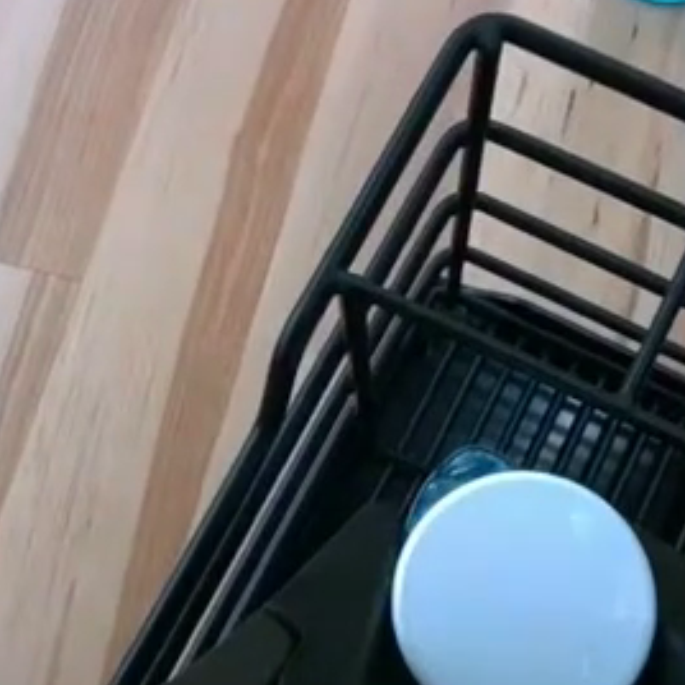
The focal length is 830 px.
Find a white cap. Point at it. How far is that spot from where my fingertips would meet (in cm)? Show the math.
Where the fingertips would meet: pixel (488, 559), depth ≈ 11.0 cm
White cap: pixel (522, 604), depth ≈ 7.6 cm
Forward = object depth − fingertip depth = 7.6 − 11.0 = -3.4 cm
Right of the fingertips ≈ 0.0 cm
Down from the fingertips ≈ -0.2 cm
Total distance = √(forward² + right² + down²) = √((-3.4)² + 0.0² + (-0.2)²) = 3.4 cm
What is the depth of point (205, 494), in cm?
18.1
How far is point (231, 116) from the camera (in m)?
0.20
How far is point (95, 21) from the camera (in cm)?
21.1
